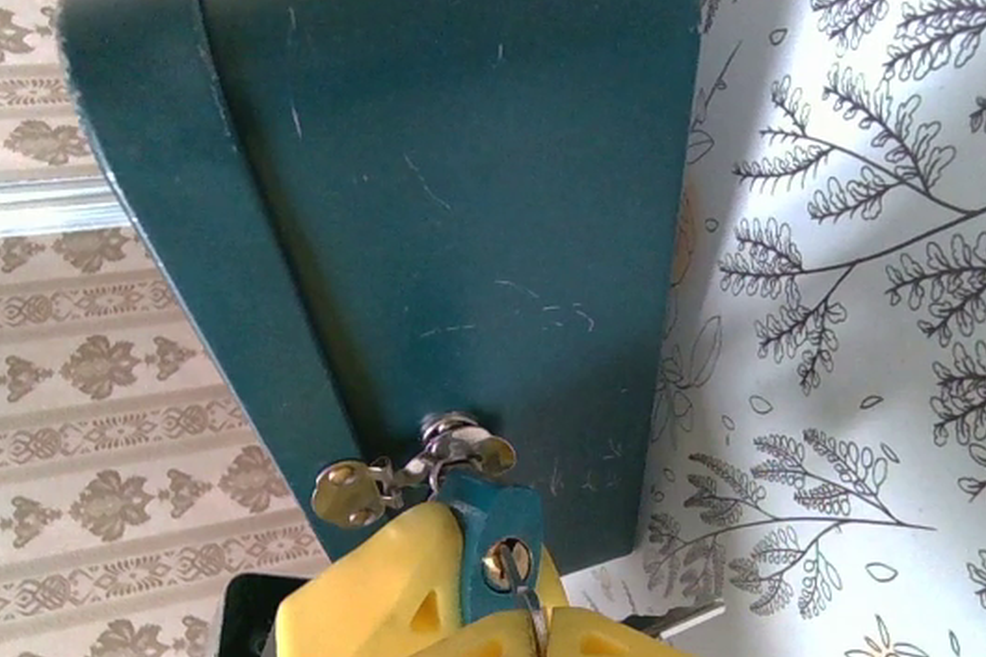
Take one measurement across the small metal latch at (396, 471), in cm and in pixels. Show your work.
Actual size ≈ 3.5 cm
Edges: (313, 503), (493, 435)
Size in the image = √((493 − 313)² + (503 − 435)²) = 192 px
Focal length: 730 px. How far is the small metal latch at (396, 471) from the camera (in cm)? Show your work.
Distance = focal length × actual size / size in the image = 730 × 3.5 / 192 = 13.3 cm
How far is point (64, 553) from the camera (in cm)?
67.2
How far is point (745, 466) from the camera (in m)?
0.147
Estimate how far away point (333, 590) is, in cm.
11.9
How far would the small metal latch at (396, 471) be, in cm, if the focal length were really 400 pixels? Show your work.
Distance = focal length × actual size / size in the image = 400 × 3.5 / 192 = 7.3 cm
